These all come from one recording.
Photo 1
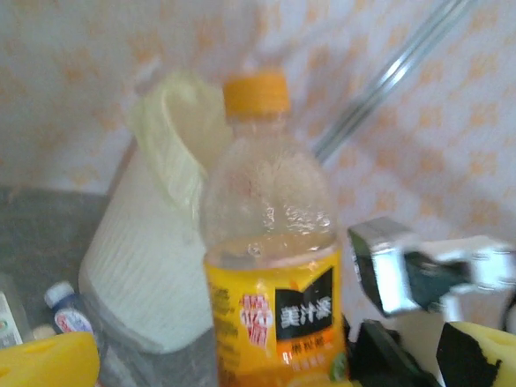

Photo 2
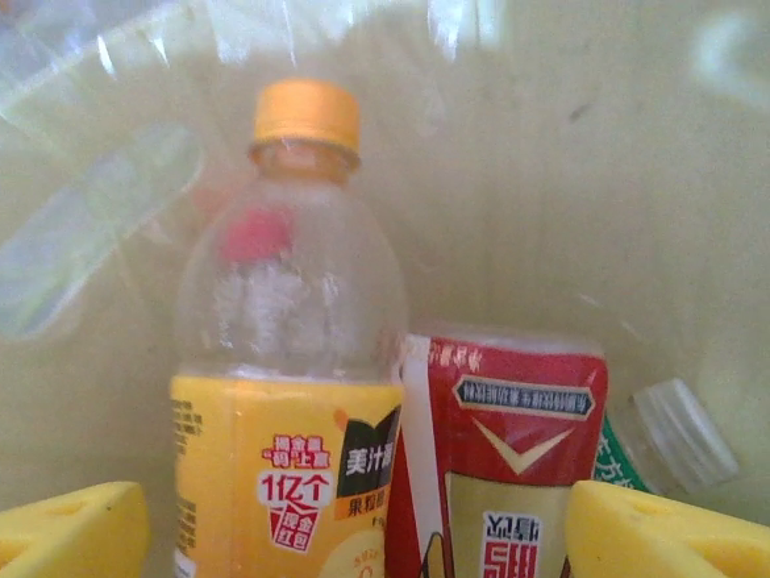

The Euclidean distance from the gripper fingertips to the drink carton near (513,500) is 61mm.
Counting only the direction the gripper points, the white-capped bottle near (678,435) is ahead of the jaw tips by 84mm.
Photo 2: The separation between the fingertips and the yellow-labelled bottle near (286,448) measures 25mm.
